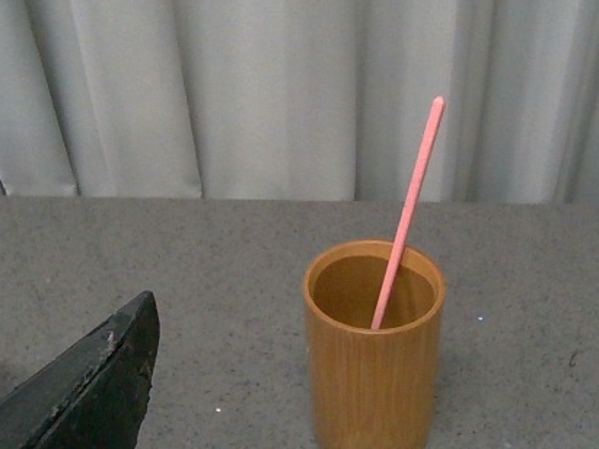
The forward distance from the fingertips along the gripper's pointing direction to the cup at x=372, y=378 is 15 centimeters.
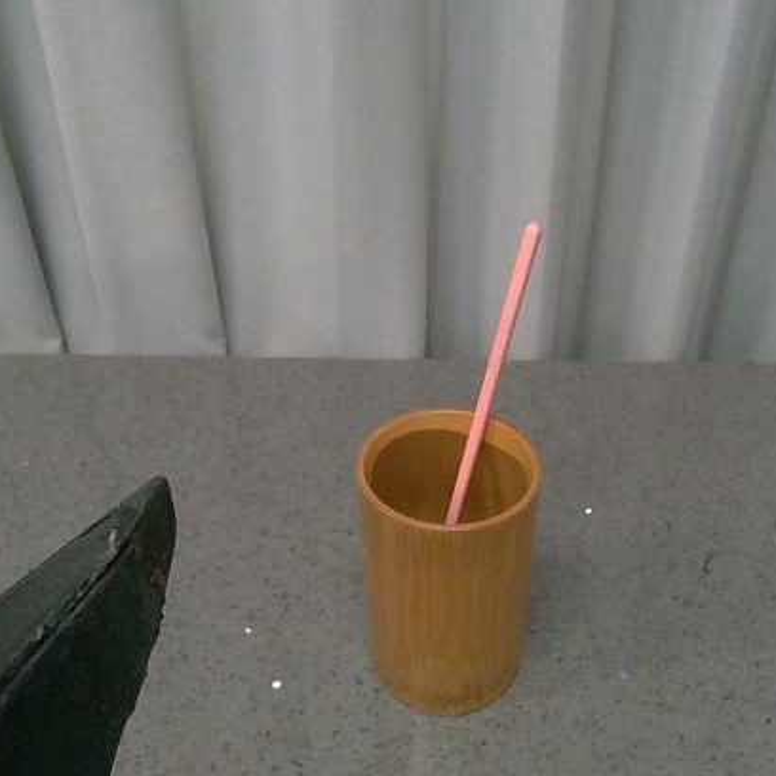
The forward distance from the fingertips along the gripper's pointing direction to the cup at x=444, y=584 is 15 centimeters.
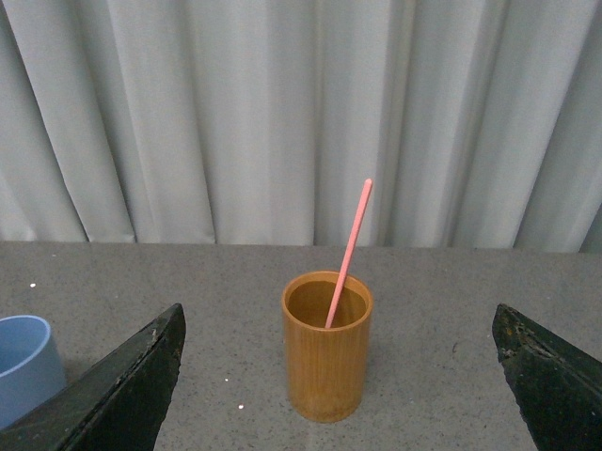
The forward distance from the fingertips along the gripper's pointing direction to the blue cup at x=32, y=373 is 14 centimeters.
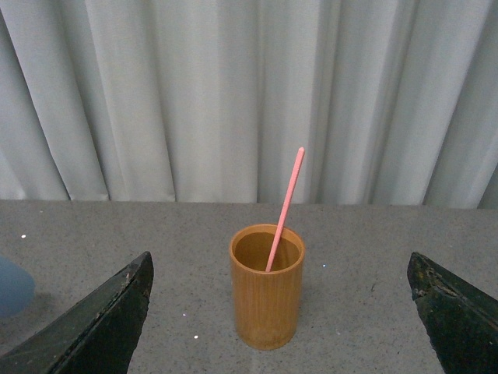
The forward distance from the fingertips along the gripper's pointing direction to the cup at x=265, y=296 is 15 centimeters.
